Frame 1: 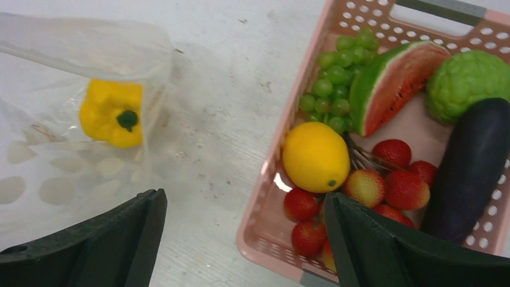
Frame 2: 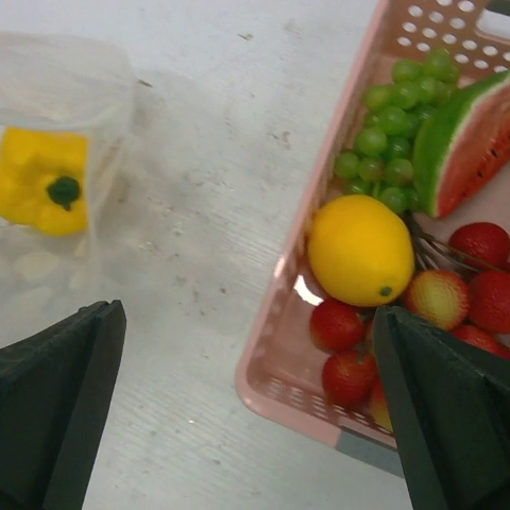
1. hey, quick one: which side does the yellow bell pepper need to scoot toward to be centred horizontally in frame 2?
right
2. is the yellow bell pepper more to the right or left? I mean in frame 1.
left
